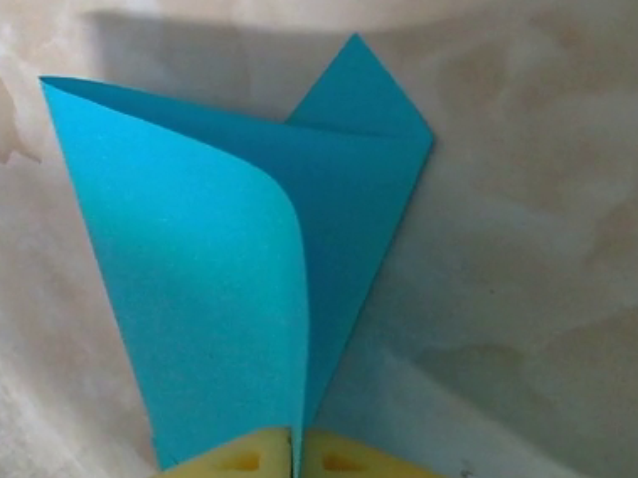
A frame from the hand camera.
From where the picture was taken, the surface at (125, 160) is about one hundred sixteen millimetres away.
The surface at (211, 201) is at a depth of one hundred four millimetres.
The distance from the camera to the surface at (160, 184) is one hundred twelve millimetres.
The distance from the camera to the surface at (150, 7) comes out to one hundred eleven millimetres.
